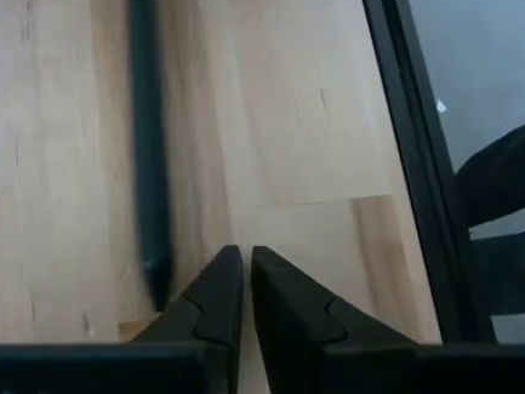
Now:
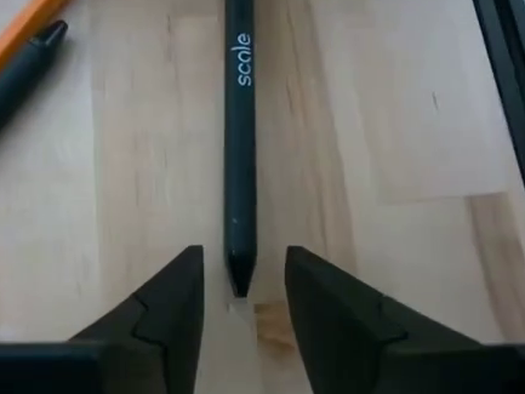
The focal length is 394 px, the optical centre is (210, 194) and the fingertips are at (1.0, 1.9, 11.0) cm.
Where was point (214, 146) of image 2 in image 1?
[78, 140]
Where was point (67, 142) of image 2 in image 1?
out of view
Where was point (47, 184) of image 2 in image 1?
out of view
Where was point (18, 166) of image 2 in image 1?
out of view
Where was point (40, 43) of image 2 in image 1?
out of view
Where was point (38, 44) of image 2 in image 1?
out of view
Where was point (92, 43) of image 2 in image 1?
out of view
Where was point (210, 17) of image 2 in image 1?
out of view
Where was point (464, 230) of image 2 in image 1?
[349, 234]
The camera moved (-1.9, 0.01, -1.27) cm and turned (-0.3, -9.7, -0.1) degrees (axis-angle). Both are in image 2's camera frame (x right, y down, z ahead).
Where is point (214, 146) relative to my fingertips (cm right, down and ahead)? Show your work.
Same point in image 1: (78, 140)
Lens distortion: small
Without the rotation = (78, 140) rotated by (0.3, 9.7, 0.1) degrees = (149, 140)
Shift in x = 149 − 214 = -65 px
Pixels from centre = 149 − 210 = -61 px
Depth = (focal length × move right − pixels from centre × move ahead) ÷ shift = (394 × (-1.9) − (-61) × (-1.27)) ÷ (-65) = (-748.6 − 77.47) ÷ (-65) = -826.07 ÷ (-65) = 12.7 cm
Right of the camera = (x − centre x) × depth ÷ focal length = (214 − 210) × 12.7 ÷ 394 = 0.1 cm
Down from the camera = (y − centre y) × depth ÷ focal length = (146 − 194) × 12.7 ÷ 394 = -1.5 cm
From the fingertips = (right, down, depth) − fingertips = (0.1, -1.5, 12.7) − (1.0, 1.9, 11.0) = (-0.9, -3.4, 1.7) cm
Would closing now pinch that exact spot? no
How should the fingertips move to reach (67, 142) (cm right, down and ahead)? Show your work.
Same point in image 1: out of view, so can't triangulate
Estimated depth ≈ 12.1 cm
Right of the camera = (x − centre x) × depth ÷ focal length = (67 − 210) × 12.1 ÷ 394 = -4.4 cm
Down from the camera = (y − centre y) × depth ÷ focal length = (142 − 194) × 12.1 ÷ 394 = -1.6 cm
From the fingertips = (right, down, depth) − fingertips = (-4.4, -1.6, 12.1) − (1.0, 1.9, 11.0) = (-5.4, -3.5, 1.1) cm
Would closing now pinch that exact spot? no
